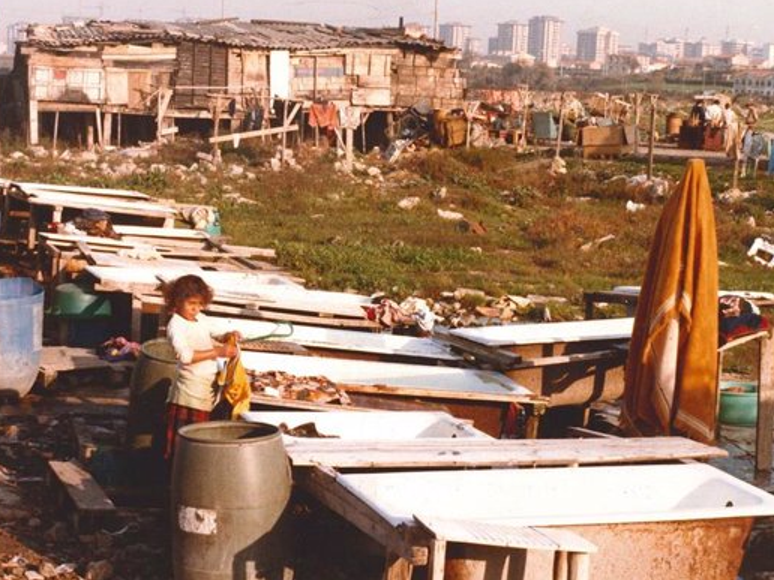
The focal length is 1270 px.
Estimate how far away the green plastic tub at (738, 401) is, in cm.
922.7
